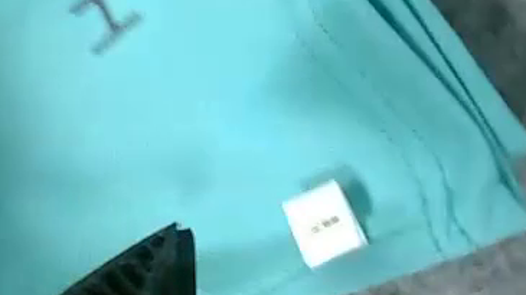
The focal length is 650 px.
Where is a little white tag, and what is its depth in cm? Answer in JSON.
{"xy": [324, 223], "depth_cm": 16.4}
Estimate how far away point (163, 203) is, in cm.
18.9
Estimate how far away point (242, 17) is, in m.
0.17
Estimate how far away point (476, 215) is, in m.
0.15
